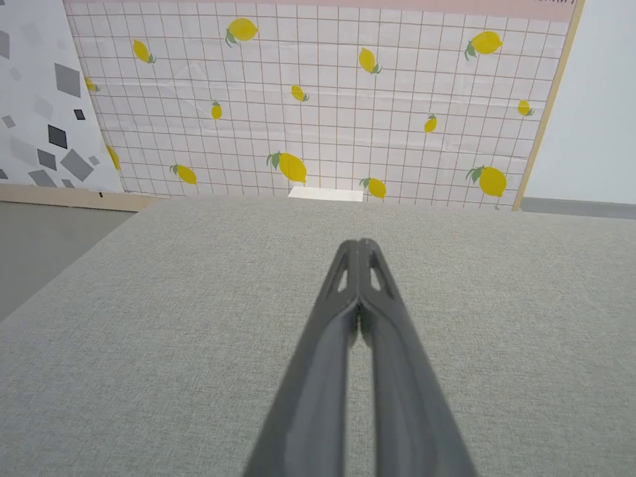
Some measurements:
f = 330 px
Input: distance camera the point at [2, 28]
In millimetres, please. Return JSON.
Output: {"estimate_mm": 838}
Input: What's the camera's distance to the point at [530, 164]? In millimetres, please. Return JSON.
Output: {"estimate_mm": 829}
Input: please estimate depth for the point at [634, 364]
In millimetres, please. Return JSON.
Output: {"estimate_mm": 214}
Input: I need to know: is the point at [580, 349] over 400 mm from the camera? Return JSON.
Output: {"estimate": false}
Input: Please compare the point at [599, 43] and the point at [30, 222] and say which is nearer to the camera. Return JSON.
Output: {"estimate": "point at [599, 43]"}
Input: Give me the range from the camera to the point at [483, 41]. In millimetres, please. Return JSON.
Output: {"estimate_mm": 698}
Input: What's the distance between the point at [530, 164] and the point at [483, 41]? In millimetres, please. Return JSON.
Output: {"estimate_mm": 350}
